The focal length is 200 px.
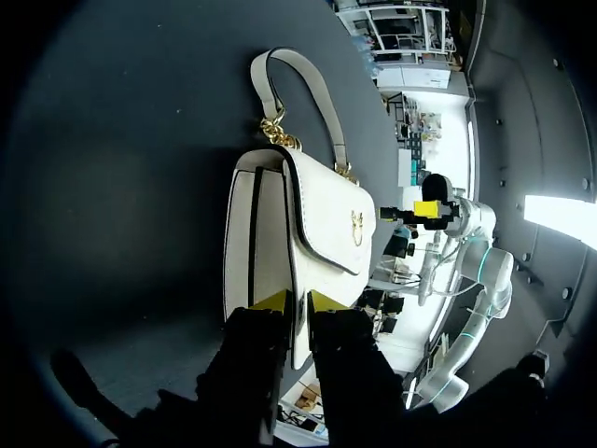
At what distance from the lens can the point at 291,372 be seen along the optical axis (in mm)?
235

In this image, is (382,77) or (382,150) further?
(382,77)

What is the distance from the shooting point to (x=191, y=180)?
98mm

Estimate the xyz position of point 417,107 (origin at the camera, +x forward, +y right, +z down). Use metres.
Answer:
(4.210, 3.420, -3.287)

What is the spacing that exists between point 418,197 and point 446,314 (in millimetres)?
3366

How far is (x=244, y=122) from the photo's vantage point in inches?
4.86

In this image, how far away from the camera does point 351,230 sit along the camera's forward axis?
0.524 ft

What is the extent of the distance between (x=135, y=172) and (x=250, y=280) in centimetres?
9.1

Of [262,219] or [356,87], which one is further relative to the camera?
[356,87]

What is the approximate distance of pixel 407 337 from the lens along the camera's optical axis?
4.39 metres

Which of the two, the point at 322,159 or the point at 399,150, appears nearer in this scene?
the point at 322,159

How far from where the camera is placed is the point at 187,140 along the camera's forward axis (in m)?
0.09

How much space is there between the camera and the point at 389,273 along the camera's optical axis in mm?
4622

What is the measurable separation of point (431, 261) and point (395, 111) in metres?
4.66

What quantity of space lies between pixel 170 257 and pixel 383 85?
5.27m

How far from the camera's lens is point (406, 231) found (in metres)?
4.57

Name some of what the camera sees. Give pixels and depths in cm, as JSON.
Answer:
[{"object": "bag", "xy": [308, 215], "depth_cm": 10.6}]

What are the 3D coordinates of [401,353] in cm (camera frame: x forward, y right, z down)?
(448.1, 318.1, 403.8)
